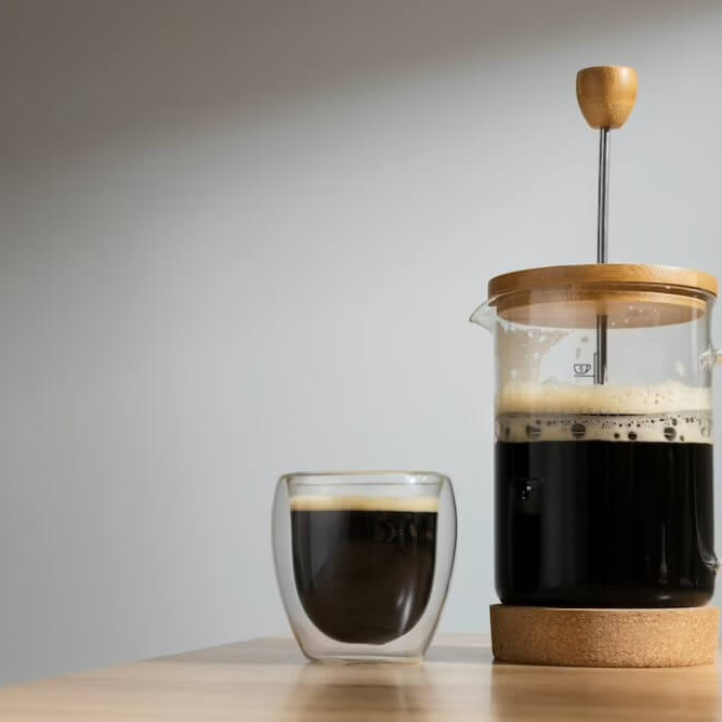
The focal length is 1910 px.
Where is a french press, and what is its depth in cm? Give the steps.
Location: (612, 446)
Edges: (607, 67), (616, 661)
Size in the image = √((616 - 607)² + (661 - 67)²) = 594 px
Actual size ≈ 24.4 cm
Depth = focal length × actual size / size in the image = 1910 × 24.4 / 594 = 78.5 cm
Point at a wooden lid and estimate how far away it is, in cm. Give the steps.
Location: (603, 297)
Edges: (488, 297), (714, 293)
Size in the image = √((714 - 488)² + (297 - 293)²) = 226 px
Actual size ≈ 9.4 cm
Depth = focal length × actual size / size in the image = 1910 × 9.4 / 226 = 79.4 cm
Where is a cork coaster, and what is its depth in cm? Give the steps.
Location: (604, 635)
Edges: (491, 635), (716, 638)
Size in the image = √((716 - 491)² + (638 - 635)²) = 225 px
Actual size ≈ 9.0 cm
Depth = focal length × actual size / size in the image = 1910 × 9.0 / 225 = 76.4 cm
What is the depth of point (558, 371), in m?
0.793
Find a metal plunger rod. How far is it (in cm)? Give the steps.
Location: (603, 117)
Edges: (599, 383), (607, 66)
Size in the image = √((607 - 599)² + (383 - 66)²) = 317 px
Actual size ≈ 13.7 cm
Depth = focal length × actual size / size in the image = 1910 × 13.7 / 317 = 82.5 cm
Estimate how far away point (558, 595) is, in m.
0.775
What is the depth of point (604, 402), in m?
0.775
